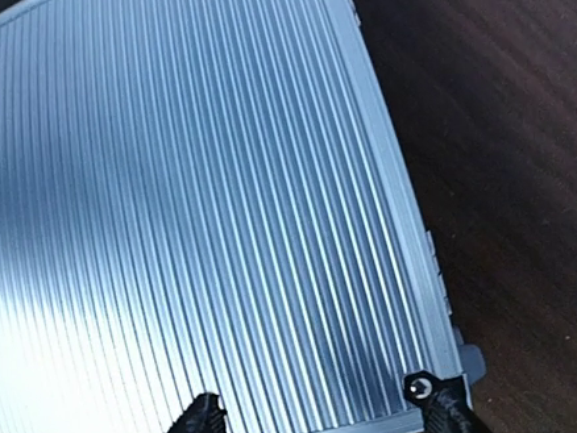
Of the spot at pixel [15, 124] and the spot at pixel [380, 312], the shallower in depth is the spot at pixel [380, 312].
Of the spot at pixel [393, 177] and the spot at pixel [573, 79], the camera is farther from the spot at pixel [573, 79].
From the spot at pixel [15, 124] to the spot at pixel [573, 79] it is 25 cm.
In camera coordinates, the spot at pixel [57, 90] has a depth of 15 cm.
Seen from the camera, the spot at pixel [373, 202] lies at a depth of 13 cm.
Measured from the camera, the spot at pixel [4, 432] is 15 cm away.
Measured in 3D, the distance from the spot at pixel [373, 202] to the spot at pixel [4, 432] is 17 cm.
